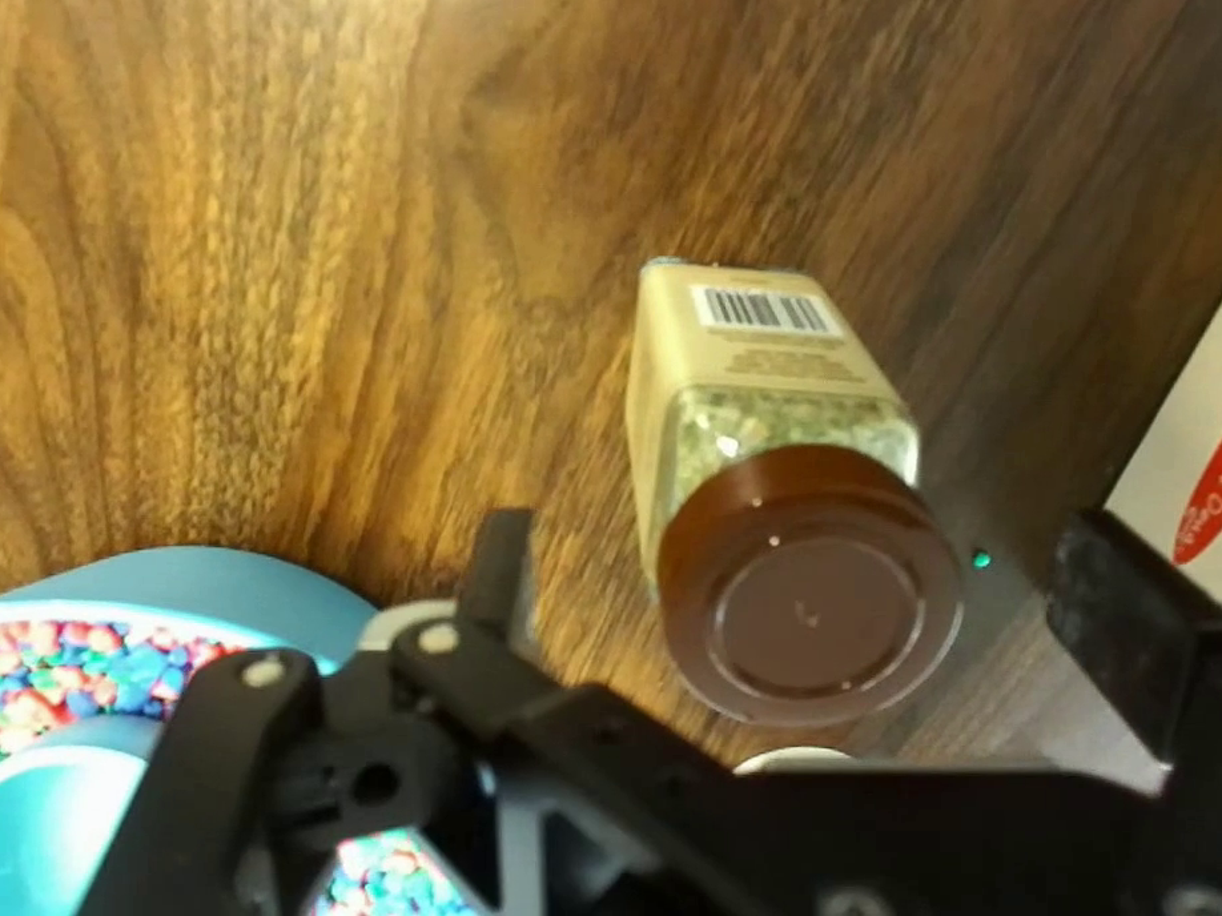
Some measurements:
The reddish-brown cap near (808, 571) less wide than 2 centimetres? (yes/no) No.
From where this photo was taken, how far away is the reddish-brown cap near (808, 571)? It's 0.139 metres away.
